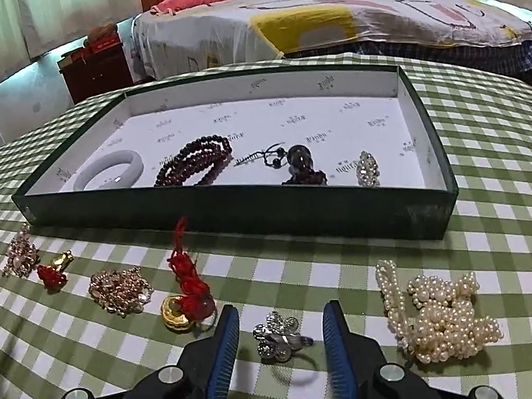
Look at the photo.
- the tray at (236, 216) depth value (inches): 6.9
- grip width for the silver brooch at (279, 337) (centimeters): 2.3
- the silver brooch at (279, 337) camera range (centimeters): 13.1
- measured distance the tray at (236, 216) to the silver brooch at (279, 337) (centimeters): 7.3
